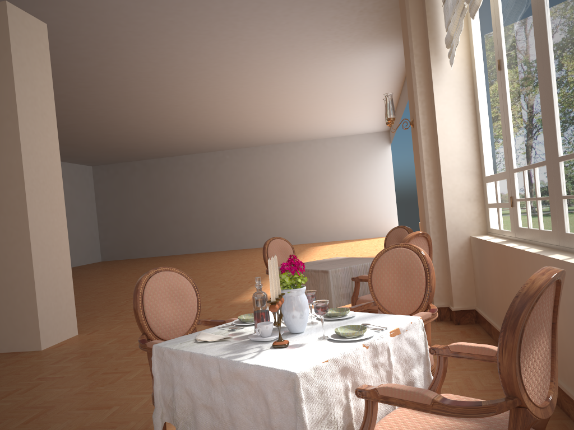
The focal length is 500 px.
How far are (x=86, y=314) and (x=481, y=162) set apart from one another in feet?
18.8

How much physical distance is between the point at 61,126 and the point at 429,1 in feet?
35.8

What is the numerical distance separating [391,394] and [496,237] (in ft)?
10.0

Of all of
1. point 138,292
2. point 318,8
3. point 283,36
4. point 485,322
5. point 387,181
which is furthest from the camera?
point 387,181

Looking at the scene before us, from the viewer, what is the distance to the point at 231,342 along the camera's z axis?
1.88 metres

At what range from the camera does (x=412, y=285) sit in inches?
101

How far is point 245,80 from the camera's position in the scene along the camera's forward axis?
403 inches

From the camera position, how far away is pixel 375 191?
1897 cm

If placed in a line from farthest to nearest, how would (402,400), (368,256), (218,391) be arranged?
1. (368,256)
2. (218,391)
3. (402,400)

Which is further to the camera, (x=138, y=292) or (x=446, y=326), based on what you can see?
(x=446, y=326)

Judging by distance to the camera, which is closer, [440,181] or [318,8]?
[440,181]

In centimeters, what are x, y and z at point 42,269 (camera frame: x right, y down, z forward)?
(-259, 51, 527)

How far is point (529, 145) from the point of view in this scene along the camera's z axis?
10.4ft

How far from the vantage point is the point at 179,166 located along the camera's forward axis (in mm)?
20164

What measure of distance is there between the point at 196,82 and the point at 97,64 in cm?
210

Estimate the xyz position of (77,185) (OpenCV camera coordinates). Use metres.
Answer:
(-8.26, -1.40, 19.55)

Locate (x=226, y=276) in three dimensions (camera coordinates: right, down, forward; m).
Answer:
(-1.26, 1.16, 10.36)

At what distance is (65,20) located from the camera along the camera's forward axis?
21.6 ft

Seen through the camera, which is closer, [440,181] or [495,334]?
[495,334]

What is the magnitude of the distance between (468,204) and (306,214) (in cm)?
1495

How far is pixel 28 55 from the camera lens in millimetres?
5360

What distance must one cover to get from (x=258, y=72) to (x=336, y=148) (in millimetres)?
9726

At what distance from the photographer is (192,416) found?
1.82 metres
